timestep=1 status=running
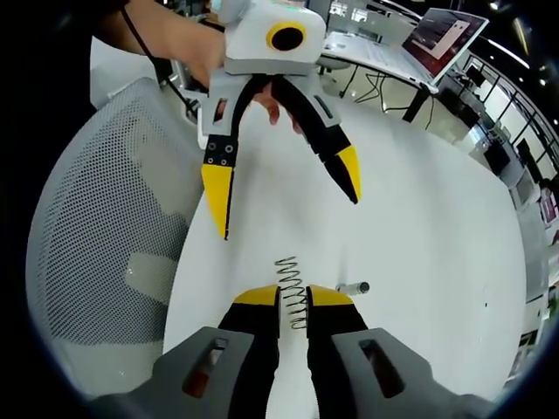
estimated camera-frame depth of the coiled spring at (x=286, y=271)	20 cm
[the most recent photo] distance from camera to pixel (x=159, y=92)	15 cm
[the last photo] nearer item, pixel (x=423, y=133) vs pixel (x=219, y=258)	pixel (x=219, y=258)
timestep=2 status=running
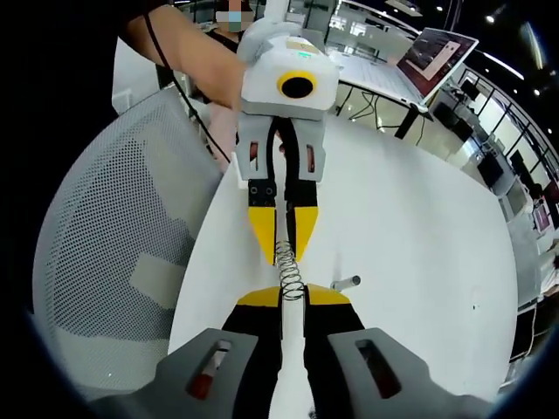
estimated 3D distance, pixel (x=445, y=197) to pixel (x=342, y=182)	33 cm
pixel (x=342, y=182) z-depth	32 cm
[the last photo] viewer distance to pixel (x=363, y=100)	213 cm
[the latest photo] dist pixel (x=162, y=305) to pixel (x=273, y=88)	29 cm
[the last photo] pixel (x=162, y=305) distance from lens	19 cm
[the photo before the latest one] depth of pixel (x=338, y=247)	22 cm
